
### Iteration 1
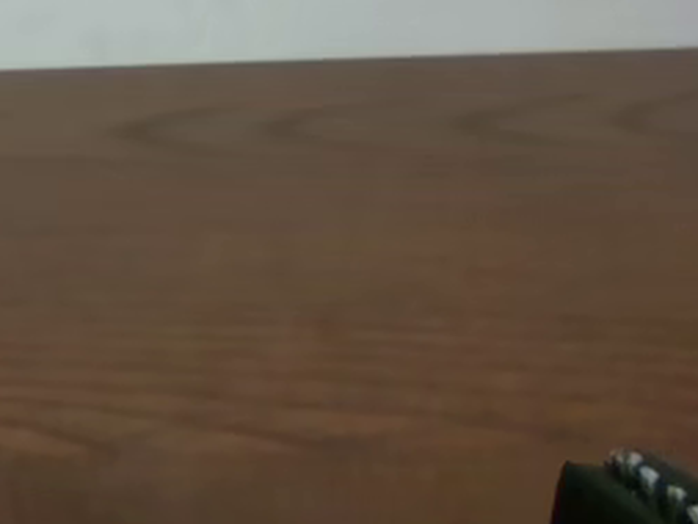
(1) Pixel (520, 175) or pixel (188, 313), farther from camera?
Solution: pixel (520, 175)
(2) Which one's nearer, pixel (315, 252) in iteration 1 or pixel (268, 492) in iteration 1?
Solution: pixel (268, 492) in iteration 1
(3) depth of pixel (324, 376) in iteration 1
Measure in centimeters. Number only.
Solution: 36.2

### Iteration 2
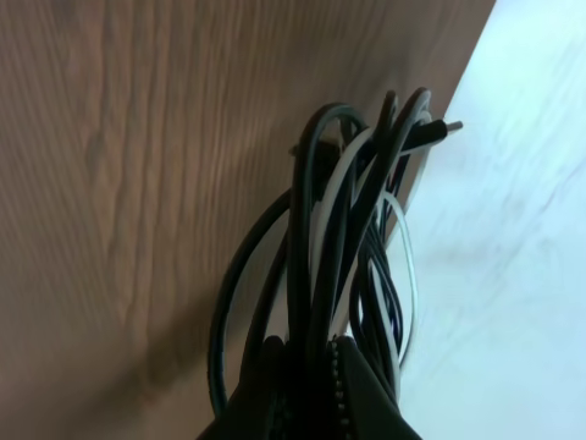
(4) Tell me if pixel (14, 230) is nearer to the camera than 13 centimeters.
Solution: No.
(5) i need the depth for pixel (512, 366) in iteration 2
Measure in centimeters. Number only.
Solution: 43.5
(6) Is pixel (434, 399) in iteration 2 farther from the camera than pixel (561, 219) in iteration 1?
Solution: Yes.
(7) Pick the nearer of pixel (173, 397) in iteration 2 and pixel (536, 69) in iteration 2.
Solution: pixel (536, 69) in iteration 2
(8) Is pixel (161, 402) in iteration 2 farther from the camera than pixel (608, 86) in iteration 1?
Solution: No.
